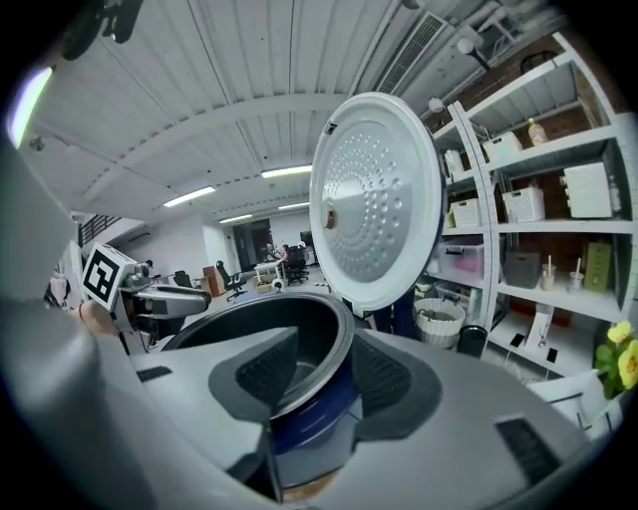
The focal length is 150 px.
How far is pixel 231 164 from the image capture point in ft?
7.63

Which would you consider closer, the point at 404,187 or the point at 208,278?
the point at 404,187

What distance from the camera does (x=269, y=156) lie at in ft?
8.00

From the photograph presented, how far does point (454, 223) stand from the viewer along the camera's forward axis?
42.64 inches

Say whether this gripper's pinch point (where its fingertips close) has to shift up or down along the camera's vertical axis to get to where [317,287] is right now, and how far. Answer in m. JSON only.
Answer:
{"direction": "down", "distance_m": 0.534}

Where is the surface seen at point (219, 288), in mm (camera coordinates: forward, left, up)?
(4180, 3274, -1039)

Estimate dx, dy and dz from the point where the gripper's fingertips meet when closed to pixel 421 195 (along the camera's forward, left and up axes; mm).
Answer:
(-15, -76, 96)

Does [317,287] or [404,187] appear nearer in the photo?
[404,187]

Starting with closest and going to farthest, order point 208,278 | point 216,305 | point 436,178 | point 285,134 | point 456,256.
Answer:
1. point 436,178
2. point 456,256
3. point 285,134
4. point 216,305
5. point 208,278

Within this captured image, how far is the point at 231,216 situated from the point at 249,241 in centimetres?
114.3

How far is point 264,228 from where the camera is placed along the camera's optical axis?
217.39 inches

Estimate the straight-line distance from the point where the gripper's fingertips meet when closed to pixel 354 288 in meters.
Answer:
0.11

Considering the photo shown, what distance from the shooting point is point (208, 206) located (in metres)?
3.84

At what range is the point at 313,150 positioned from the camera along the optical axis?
255.0 cm

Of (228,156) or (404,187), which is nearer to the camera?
(404,187)

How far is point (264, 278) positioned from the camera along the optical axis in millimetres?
3512

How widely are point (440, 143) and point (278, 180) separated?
3.50 meters

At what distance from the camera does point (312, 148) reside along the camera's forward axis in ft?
8.15

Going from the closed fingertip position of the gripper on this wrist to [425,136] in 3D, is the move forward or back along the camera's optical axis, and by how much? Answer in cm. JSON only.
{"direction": "back", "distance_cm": 3.4}

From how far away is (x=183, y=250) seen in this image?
3734mm

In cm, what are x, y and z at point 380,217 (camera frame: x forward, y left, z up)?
(14.9, -6.0, 4.0)

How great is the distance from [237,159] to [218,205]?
248.3 centimetres

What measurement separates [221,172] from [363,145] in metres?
3.47

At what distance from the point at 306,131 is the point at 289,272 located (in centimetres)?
360.5

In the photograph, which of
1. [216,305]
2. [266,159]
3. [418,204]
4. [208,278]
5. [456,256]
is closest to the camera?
[418,204]

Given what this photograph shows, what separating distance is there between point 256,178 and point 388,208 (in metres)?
3.84

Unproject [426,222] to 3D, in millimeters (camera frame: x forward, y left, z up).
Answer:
(89, -70, 23)
